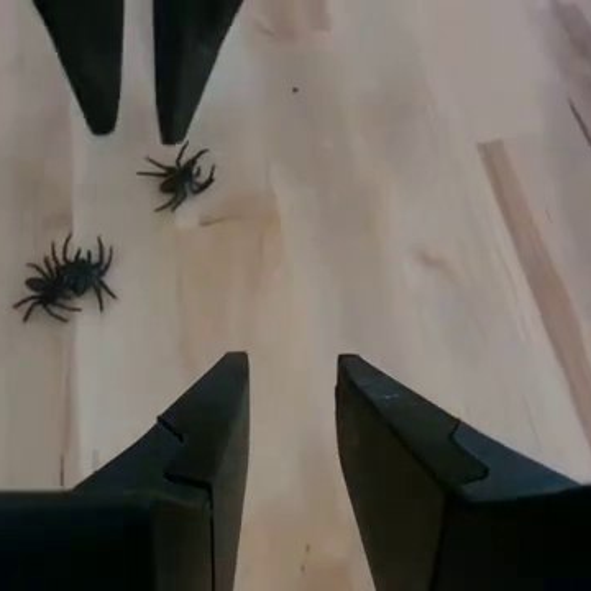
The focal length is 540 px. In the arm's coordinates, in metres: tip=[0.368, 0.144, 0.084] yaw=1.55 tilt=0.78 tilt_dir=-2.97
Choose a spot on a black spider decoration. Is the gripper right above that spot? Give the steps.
Black spider decoration: pixel (183, 186)
Where the gripper would land: (328, 444)
Error right in the image ≈ -0.057 m
Error up in the image ≈ 0.111 m
Image right, in the arm's axes = (cos(yaw), sin(yaw)) = (cos(1.55), sin(1.55)) = (0.021, 1.000)
Image up, in the arm's axes = (-sin(yaw), cos(yaw)) = (-1.000, 0.021)
Move = error right · image right + error up · image up = -0.057 · (0.021, 1.000) + 0.111 · (-1.000, 0.021) = (-0.112, -0.055) m
New position = tip + move = (0.368, 0.144) + (-0.112, -0.055) = (0.256, 0.089) m
Distance to move = √((-0.112)² + (-0.055)²) = 0.125 m
Lined up (within 0.02 m)? 0.125 ≥ 0.02, so no
